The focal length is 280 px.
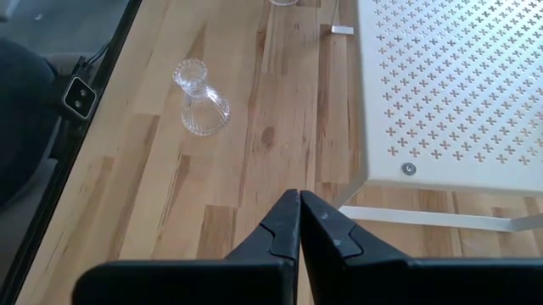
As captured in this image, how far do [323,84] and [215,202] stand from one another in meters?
0.233

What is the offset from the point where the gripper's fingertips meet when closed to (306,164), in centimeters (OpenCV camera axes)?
(2.9, -0.1, 25.2)

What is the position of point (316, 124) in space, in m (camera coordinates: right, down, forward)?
(0.056, -0.039, 0.387)

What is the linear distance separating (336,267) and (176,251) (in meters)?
0.300

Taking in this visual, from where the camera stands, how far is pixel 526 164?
0.198 meters

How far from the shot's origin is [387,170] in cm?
19.5

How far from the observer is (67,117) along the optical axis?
13.91 inches

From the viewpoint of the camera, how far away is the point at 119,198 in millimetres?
341

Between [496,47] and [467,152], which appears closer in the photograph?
[467,152]

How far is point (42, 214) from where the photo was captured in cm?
33.2

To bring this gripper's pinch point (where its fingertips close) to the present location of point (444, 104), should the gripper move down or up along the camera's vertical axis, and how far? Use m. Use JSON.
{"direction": "up", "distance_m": 0.056}

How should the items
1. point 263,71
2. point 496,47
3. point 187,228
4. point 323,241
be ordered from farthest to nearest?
point 263,71 > point 187,228 > point 496,47 > point 323,241

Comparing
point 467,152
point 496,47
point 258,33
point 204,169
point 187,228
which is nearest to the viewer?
point 467,152

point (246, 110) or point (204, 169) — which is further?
point (246, 110)

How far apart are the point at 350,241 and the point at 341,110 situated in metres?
0.349

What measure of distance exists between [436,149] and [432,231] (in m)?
0.173

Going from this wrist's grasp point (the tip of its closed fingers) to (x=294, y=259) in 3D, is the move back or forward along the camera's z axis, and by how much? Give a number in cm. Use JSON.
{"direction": "back", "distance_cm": 5.0}

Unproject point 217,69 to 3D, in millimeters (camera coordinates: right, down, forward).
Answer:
(-91, -128, 424)

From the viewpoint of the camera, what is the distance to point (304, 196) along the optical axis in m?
0.098

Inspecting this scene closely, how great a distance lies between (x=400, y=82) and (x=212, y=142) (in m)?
0.244

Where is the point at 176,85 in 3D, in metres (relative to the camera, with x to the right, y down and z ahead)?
(-0.150, -0.099, 0.411)

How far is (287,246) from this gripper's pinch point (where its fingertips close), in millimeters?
47

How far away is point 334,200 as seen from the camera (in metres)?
0.341

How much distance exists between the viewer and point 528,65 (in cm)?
23.6

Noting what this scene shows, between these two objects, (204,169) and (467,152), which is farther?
(204,169)

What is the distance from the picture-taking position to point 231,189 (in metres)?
0.347
